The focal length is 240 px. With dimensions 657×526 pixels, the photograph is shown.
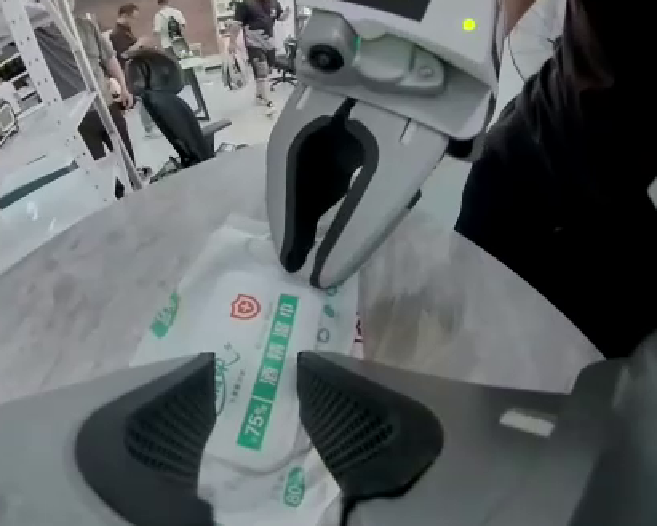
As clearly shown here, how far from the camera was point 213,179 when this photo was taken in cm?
25.9

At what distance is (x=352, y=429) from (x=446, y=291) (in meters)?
0.163

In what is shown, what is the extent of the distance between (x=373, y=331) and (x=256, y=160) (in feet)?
0.811

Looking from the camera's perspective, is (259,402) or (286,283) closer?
(259,402)

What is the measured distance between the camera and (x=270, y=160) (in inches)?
4.83

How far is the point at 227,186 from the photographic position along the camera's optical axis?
25.4 centimetres

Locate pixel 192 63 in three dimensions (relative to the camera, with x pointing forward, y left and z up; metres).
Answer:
(1.879, 1.398, 2.288)

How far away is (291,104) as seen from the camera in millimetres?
114

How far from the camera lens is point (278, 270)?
0.529ft

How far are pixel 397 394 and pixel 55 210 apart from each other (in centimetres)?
138.9

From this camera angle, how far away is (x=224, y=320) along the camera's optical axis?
132 mm

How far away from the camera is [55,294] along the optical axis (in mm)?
141

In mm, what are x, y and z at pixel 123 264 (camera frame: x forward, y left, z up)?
(177, 194, -6)

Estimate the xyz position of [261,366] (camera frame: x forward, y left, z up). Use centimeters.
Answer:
(11.9, 3.3, -5.5)

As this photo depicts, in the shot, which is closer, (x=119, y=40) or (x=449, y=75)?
(x=449, y=75)

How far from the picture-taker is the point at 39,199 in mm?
645

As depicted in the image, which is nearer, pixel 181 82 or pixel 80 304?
pixel 80 304

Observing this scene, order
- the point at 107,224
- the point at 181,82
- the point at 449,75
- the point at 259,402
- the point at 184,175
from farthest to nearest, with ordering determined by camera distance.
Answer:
the point at 181,82
the point at 184,175
the point at 107,224
the point at 259,402
the point at 449,75

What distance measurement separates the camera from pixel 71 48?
39.3 centimetres

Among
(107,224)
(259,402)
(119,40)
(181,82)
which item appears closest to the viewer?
(259,402)

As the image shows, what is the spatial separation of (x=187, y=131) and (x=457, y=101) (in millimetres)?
835

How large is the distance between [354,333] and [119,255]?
230 millimetres

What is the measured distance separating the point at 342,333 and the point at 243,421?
76mm
